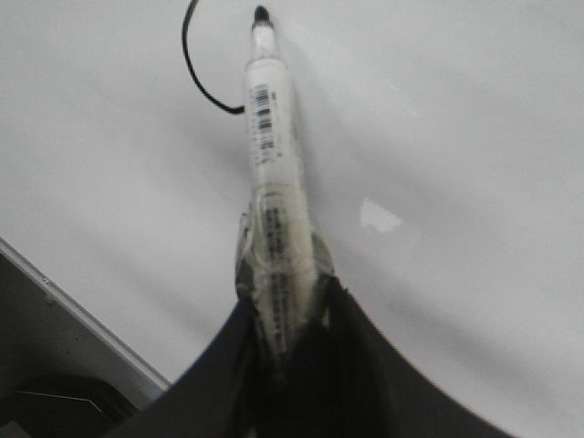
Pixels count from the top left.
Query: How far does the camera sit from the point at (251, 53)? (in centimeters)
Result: 15.1 centimeters.
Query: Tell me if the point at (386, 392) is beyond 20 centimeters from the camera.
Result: No.
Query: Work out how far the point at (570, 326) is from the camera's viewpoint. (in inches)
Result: 5.5 inches.
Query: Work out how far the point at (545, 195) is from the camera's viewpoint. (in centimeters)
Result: 12.5 centimeters.
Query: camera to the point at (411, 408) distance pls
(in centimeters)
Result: 6.7 centimeters.
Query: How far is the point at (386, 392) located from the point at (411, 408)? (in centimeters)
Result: 0.5 centimeters.
